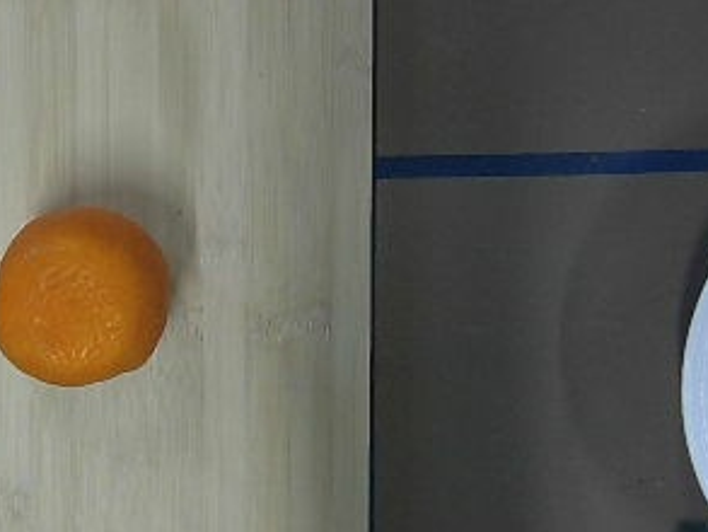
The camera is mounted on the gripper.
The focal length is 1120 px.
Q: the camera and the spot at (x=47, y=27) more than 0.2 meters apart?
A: yes
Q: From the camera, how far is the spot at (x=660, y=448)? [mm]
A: About 537 millimeters.
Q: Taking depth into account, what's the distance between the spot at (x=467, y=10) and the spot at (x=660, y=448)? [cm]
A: Looks like 21.8 centimeters.
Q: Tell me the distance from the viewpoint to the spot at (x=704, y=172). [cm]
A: Roughly 51.4 centimeters from the viewpoint.
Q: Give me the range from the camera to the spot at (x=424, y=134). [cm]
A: It's roughly 49.5 centimeters from the lens.
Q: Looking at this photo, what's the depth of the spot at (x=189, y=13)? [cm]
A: Its depth is about 46.3 centimeters.
